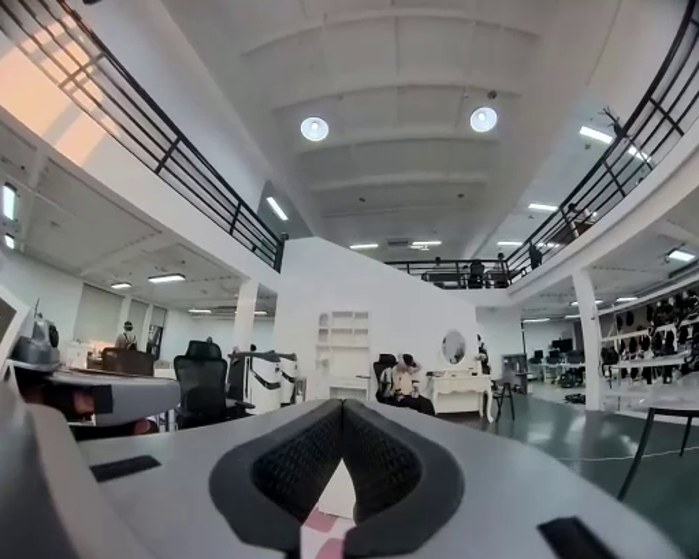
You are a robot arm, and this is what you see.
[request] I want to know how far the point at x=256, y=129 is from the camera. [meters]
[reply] Roughly 3.7 meters from the viewpoint.
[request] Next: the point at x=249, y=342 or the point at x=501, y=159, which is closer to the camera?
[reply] The point at x=249, y=342, I think.
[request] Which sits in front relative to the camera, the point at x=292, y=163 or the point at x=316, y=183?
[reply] It's the point at x=292, y=163.
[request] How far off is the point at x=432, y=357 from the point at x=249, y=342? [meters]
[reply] approx 3.1 meters
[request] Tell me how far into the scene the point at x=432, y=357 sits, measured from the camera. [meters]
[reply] Around 3.2 meters.
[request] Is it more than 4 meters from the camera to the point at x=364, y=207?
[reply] Yes
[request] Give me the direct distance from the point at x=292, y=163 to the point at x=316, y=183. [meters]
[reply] Straight line: 1.1 meters.
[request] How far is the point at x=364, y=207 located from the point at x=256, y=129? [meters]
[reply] Just about 4.2 meters.
